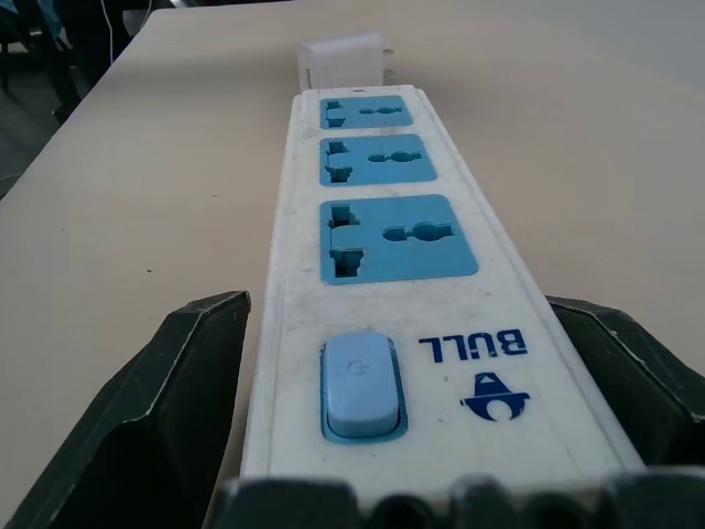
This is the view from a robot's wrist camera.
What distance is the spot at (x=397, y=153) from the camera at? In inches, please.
I'd say 4.9 inches.

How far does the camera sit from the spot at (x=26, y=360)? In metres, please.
It's roughly 0.123 metres from the lens.

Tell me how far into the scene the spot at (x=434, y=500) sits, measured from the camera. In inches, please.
Close to 2.2 inches.

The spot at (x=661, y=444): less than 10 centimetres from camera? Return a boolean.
True

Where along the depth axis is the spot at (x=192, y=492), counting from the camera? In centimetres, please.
It's 6.9 centimetres away.

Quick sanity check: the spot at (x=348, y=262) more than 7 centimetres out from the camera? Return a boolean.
True

